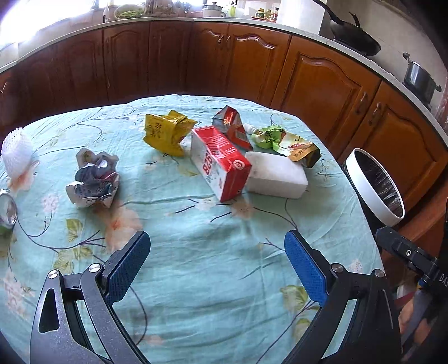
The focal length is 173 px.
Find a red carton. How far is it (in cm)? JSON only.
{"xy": [220, 161], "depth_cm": 17.3}
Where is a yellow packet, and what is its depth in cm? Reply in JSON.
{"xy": [167, 135], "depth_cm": 21.1}
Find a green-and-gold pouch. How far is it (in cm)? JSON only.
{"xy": [285, 142], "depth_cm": 26.1}
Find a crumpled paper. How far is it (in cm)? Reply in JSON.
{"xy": [93, 179], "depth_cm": 14.8}
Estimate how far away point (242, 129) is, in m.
0.272
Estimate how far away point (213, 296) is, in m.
0.128
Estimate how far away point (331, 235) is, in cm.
18.4
